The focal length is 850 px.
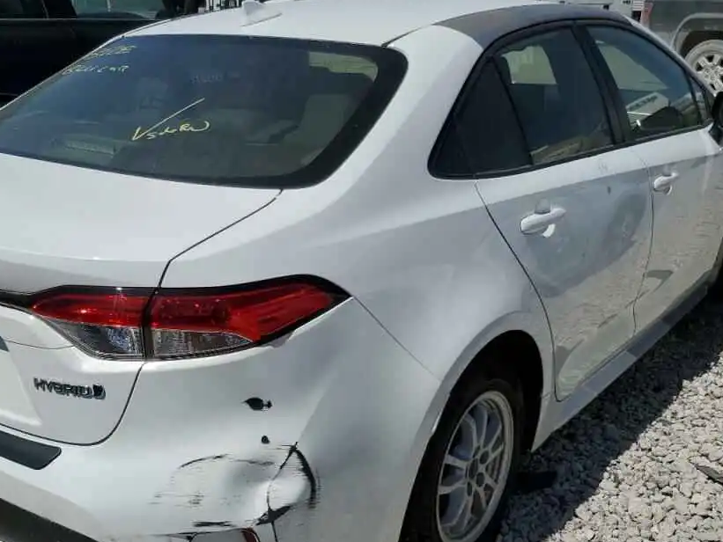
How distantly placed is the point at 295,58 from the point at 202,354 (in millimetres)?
1133

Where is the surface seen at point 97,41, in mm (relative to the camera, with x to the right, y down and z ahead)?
(-1408, -1220, 4530)

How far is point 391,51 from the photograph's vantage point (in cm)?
240

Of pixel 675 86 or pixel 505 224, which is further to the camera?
pixel 675 86

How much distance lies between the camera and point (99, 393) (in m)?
1.70

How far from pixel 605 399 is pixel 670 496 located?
0.72 meters

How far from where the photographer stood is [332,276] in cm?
183

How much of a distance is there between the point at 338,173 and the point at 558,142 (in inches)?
41.0

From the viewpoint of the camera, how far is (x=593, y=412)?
3.51m

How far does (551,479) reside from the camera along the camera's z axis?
3.02 metres

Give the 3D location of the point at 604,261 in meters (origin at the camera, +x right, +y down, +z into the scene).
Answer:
(0.79, -0.03, 2.86)

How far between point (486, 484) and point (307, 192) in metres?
1.12

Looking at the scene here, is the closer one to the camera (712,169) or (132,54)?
(132,54)

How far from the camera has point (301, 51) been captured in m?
2.52

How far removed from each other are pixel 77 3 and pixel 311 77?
2.77 metres

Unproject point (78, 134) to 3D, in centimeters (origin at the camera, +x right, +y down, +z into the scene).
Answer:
(-80, -39, 239)

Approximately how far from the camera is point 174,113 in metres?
2.38

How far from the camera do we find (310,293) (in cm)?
179

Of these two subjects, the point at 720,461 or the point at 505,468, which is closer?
the point at 505,468

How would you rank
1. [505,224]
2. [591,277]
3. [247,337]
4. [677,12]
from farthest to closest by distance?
[677,12] → [591,277] → [505,224] → [247,337]

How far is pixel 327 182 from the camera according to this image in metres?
1.97

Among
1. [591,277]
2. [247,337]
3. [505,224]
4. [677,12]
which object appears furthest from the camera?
[677,12]

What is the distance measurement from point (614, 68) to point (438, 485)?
1.83 meters
